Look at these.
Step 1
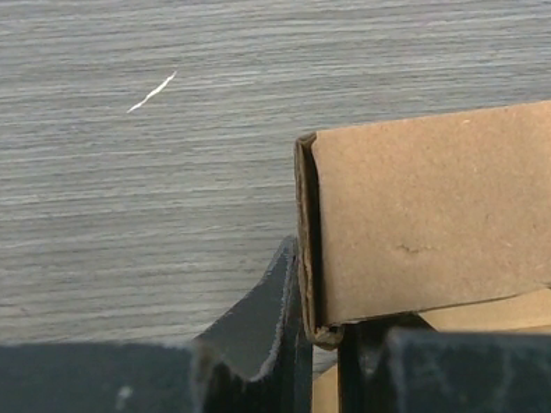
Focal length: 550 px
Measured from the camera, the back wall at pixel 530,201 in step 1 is 3.3in away.
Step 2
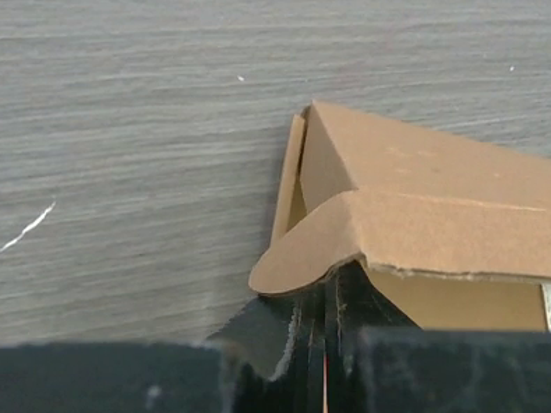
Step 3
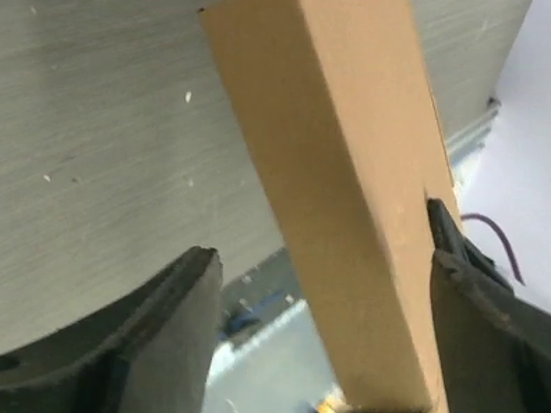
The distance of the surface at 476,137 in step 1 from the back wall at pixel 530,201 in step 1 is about 0.5in.
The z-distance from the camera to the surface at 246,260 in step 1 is 8.4in.
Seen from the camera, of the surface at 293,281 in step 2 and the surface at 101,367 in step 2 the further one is the surface at 293,281 in step 2.
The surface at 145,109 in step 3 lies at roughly 10.9in from the camera.
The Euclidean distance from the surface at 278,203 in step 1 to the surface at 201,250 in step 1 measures 1.4in.
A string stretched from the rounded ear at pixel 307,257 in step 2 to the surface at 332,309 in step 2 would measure 0.5in.
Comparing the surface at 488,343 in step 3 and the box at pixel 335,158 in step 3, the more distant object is the box at pixel 335,158 in step 3.
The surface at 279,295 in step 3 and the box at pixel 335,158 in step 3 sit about 15.6in from each other.
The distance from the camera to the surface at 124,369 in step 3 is 3.3in.
